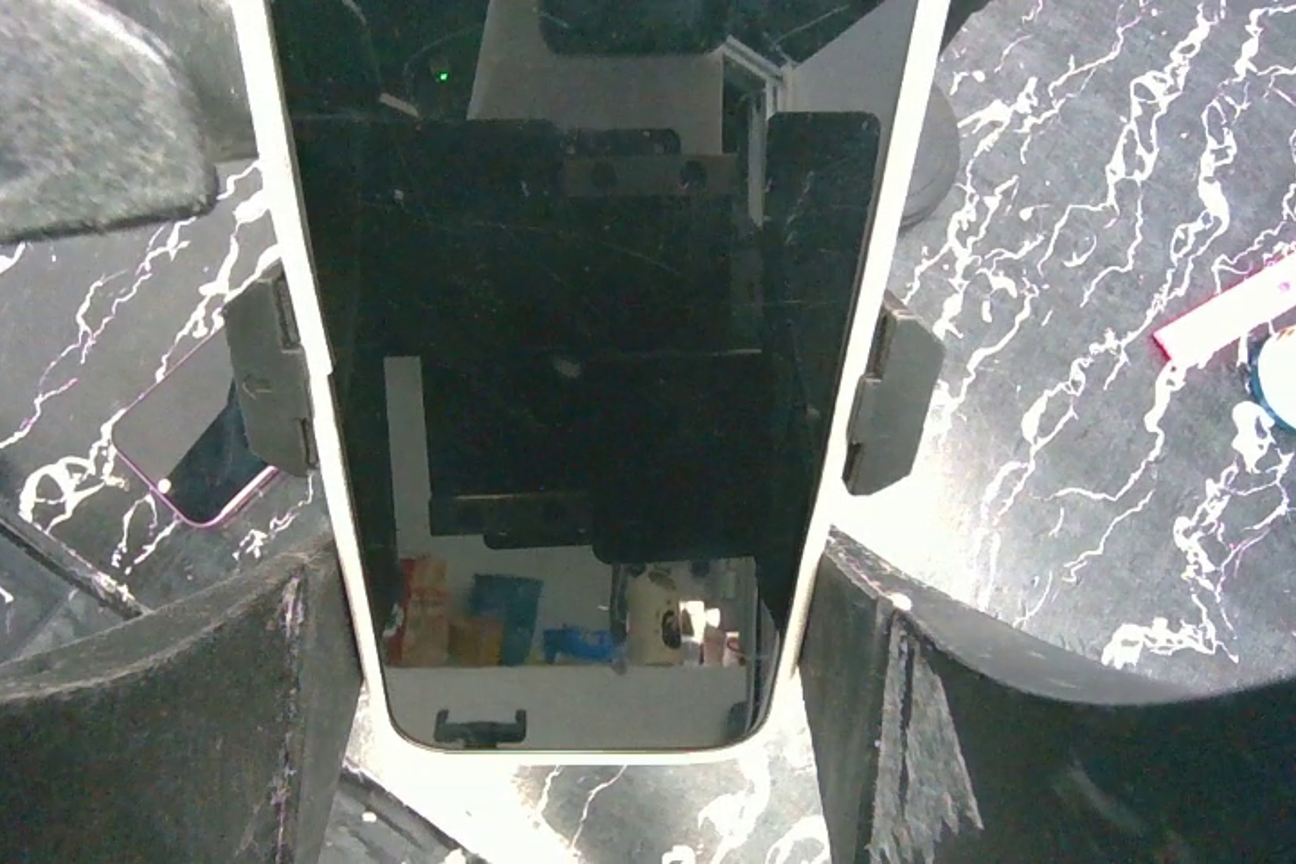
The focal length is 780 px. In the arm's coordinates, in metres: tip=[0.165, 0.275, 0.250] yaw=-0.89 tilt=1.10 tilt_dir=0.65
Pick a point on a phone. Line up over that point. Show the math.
Phone: at (177, 436)
Spot straight below the gripper: (585, 532)
Gap right in the picture ≈ -0.192 m
Gap up in the picture ≈ 0.072 m
Picture right, in the arm's axes = (cos(yaw), sin(yaw)) = (cos(-0.89), sin(-0.89)) = (0.629, -0.777)
Picture up, in the arm's axes = (-sin(yaw), cos(yaw)) = (0.777, 0.629)
Move = gap right * picture right + gap up * picture up = -0.192 * (0.629, -0.777) + 0.072 * (0.777, 0.629) = (-0.065, 0.194) m
Goal = tip + move = (0.165, 0.275) + (-0.065, 0.194) = (0.100, 0.469) m
Length of the move = sqrt((-0.065)^2 + 0.194^2) = 0.205 m
Lined up to begin with (within 0.02 m)? 0.205 >= 0.02, so no
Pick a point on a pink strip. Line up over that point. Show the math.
Pink strip: at (1194, 337)
Spot straight below the gripper: (585, 532)
Gap right in the picture ≈ 0.346 m
Gap up in the picture ≈ 0.136 m
Picture right, in the arm's axes = (cos(yaw), sin(yaw)) = (cos(-0.89), sin(-0.89)) = (0.629, -0.777)
Picture up, in the arm's axes = (-sin(yaw), cos(yaw)) = (0.777, 0.629)
Move = gap right * picture right + gap up * picture up = 0.346 * (0.629, -0.777) + 0.136 * (0.777, 0.629) = (0.323, -0.183) m
Goal = tip + move = (0.165, 0.275) + (0.323, -0.183) = (0.488, 0.092) m
Length of the move = sqrt(0.323^2 + (-0.183)^2) = 0.371 m
Lined up to begin with (within 0.02 m)? 0.371 >= 0.02, so no
